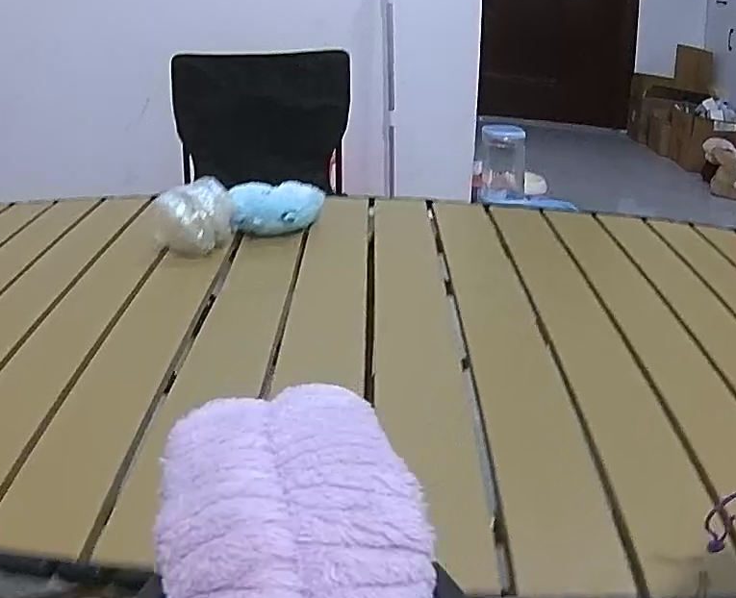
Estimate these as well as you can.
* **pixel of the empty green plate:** no empty green plate in this image
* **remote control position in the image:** remote control not visible
* **the black chair located at x=259, y=117 range from camera:** 1423 millimeters
* **distance between the fluffy pink plush located at x=294, y=572 and the spot at x=260, y=201:** 552 millimeters
